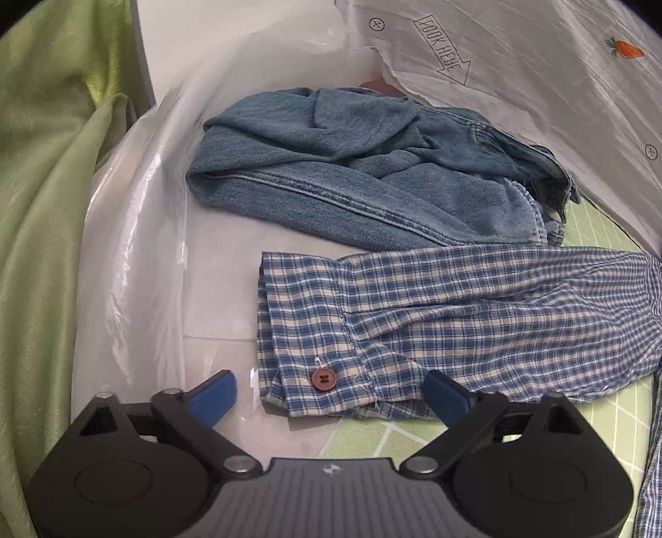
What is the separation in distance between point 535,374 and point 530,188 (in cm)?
19.2

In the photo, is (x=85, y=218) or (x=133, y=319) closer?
(x=133, y=319)

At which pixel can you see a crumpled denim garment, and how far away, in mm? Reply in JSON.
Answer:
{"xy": [372, 178], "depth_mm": 225}

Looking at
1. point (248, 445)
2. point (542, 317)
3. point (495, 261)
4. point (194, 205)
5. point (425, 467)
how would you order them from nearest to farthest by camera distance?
point (425, 467), point (248, 445), point (542, 317), point (495, 261), point (194, 205)

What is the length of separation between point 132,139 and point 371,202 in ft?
0.67

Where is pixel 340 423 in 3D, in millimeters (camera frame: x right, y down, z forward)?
(5, 60, 153)

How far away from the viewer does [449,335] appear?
173 millimetres

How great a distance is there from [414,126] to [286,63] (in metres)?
0.17

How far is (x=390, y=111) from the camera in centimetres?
23.8

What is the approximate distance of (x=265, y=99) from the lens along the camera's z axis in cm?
24.7

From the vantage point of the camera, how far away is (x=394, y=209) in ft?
0.72

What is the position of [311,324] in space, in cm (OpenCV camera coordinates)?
(-1.0, 0.9, 16.7)

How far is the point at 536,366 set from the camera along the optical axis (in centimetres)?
18.2

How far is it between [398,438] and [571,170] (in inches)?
20.57

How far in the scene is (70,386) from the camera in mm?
114

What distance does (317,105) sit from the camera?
0.804ft

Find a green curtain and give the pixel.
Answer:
[46, 215]

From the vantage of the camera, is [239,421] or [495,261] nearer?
[239,421]

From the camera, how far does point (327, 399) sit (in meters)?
0.15
